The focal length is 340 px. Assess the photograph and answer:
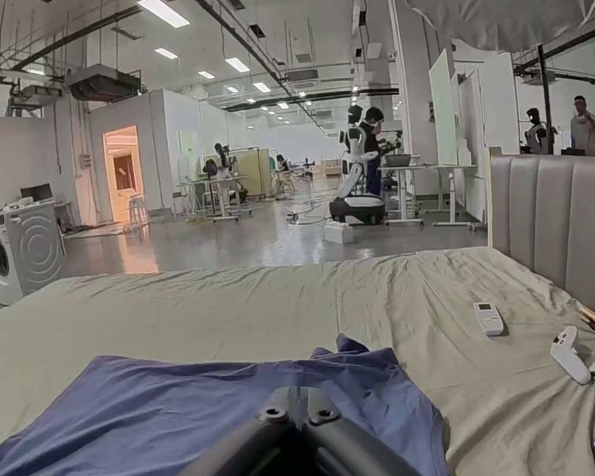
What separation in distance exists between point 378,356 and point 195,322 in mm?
488

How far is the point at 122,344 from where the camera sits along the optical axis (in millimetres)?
718

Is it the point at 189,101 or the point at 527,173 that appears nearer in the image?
the point at 527,173

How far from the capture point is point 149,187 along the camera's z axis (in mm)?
7171

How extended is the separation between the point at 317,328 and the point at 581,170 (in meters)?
0.731

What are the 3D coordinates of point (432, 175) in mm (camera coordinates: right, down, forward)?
(2270, -1059, 5335)

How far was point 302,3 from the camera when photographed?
661.7 centimetres

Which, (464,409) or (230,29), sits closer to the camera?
(464,409)

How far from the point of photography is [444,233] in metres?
3.446

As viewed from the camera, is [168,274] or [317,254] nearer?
[168,274]

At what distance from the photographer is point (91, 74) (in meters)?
5.576

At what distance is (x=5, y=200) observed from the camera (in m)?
5.319

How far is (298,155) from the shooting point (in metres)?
7.418

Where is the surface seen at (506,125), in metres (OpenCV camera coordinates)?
(1.818, -0.995, 2.475)

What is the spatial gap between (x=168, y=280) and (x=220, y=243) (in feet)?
9.796

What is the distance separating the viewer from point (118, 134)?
23.196 ft

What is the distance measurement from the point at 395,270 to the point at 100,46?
26.735ft

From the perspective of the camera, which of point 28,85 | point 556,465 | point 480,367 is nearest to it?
point 556,465

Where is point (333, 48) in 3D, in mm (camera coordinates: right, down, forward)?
(870, -4637, 7412)

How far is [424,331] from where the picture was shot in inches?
25.96

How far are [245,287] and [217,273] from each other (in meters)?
0.226

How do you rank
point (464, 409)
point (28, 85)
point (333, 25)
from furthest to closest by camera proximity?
point (333, 25), point (28, 85), point (464, 409)

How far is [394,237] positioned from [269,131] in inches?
198.80
